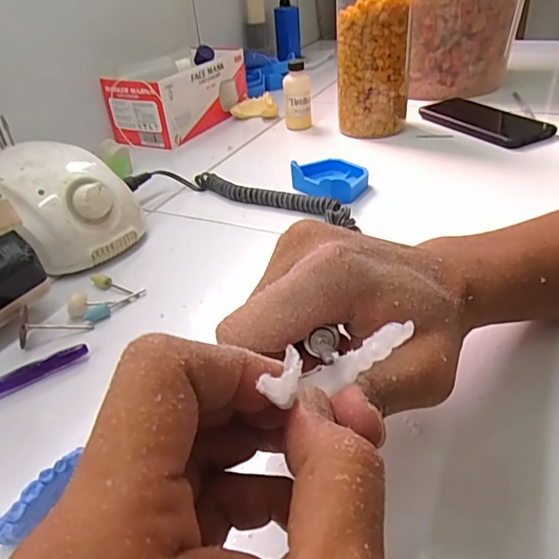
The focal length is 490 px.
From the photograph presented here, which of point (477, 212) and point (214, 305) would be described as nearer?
point (214, 305)

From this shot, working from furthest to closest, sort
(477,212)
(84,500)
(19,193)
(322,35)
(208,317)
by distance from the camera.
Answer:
(322,35) → (477,212) → (19,193) → (208,317) → (84,500)

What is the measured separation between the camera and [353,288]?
188 mm

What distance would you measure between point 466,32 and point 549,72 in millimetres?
242

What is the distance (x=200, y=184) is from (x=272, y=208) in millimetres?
104

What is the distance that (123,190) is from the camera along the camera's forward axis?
1.434 ft

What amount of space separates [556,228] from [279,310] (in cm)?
18.8

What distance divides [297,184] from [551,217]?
0.266 m

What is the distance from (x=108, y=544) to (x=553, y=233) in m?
0.271

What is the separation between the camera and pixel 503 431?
25.4 centimetres

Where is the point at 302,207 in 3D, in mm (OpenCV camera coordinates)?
(22, -69, 466)

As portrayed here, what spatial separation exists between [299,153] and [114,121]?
0.842 ft

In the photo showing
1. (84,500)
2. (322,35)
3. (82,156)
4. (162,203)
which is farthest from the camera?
(322,35)

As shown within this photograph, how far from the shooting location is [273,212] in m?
0.476

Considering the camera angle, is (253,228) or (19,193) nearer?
(19,193)

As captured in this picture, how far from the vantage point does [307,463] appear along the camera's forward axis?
0.129m

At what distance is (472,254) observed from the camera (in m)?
0.251

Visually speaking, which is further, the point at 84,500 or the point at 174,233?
the point at 174,233

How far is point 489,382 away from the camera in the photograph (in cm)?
28.1

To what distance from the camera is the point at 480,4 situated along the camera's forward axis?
2.135 feet

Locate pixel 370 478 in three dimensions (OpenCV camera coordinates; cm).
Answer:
(2.4, 5.1, 12.5)

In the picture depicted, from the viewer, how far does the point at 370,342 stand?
16.2cm

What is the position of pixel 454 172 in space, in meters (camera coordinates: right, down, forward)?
(0.202, -0.124, 0.562)
